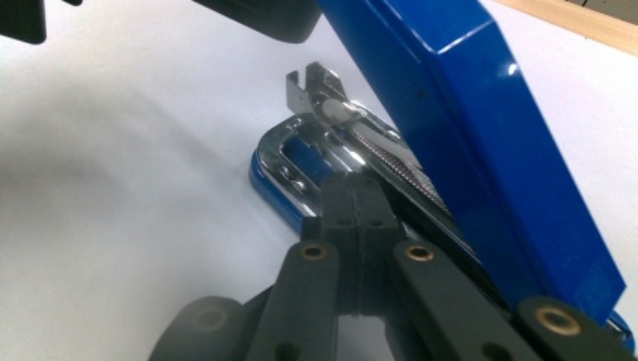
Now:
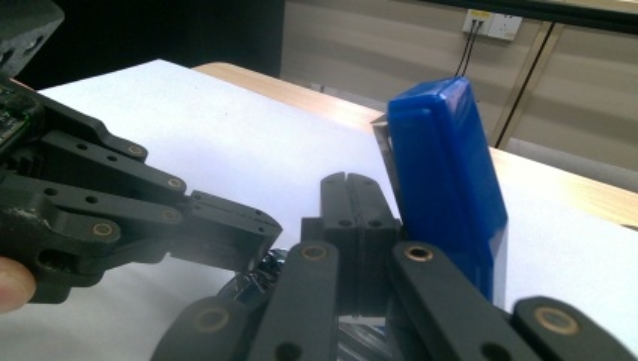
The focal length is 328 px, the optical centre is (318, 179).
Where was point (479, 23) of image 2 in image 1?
out of view
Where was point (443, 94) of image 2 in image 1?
moved
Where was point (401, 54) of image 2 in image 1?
out of view
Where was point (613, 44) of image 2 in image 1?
out of view
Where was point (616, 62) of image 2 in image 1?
out of view
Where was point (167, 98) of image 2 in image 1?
out of view
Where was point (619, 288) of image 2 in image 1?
out of view
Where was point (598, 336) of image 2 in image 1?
on the gripper
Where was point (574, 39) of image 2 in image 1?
out of view
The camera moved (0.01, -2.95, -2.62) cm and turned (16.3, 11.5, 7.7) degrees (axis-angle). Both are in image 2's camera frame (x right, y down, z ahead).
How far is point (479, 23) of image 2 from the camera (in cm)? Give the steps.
Match in image 1: out of view, so can't triangulate
Estimated depth ≈ 112.4 cm
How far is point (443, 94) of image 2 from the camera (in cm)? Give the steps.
Match in image 1: it moved, so can't triangulate
Estimated depth ≈ 7.2 cm
